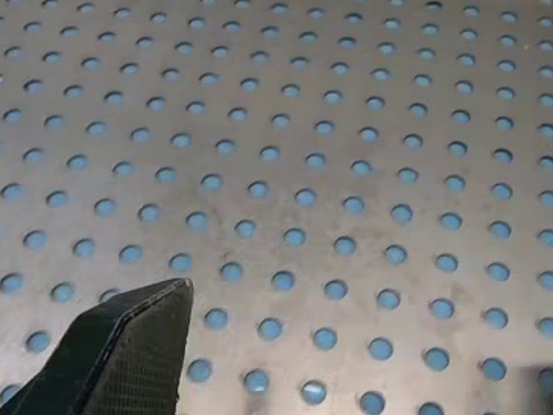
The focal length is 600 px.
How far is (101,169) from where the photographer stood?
0.191 metres

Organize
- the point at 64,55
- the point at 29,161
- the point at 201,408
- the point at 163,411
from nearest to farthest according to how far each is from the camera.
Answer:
1. the point at 163,411
2. the point at 201,408
3. the point at 29,161
4. the point at 64,55

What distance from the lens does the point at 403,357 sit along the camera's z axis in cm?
15.0

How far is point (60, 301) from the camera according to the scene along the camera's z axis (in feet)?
0.541

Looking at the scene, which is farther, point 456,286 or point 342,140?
point 342,140

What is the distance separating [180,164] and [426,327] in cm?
9.1

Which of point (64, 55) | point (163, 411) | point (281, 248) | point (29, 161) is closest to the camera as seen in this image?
point (163, 411)

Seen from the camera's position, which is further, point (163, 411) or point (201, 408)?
point (201, 408)

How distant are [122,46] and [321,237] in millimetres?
109

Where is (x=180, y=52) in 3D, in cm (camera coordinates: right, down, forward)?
(-3.4, -5.5, 22.2)

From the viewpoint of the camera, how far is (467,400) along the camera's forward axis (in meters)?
0.142

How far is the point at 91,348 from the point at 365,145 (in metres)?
0.136

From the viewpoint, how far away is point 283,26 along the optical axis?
0.228 meters

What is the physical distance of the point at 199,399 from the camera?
0.147 meters

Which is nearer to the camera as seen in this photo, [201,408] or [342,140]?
[201,408]

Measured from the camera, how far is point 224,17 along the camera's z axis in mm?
233

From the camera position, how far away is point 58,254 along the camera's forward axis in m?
0.174

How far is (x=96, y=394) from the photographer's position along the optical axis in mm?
65

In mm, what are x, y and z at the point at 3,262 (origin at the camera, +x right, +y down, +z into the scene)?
(-76, 16, 173)

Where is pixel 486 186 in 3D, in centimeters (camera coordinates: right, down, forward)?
(6.5, -0.6, 18.1)

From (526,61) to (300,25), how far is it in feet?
0.277

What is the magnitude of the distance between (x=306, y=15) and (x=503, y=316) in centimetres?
13.6

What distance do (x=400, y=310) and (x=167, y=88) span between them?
11.2cm
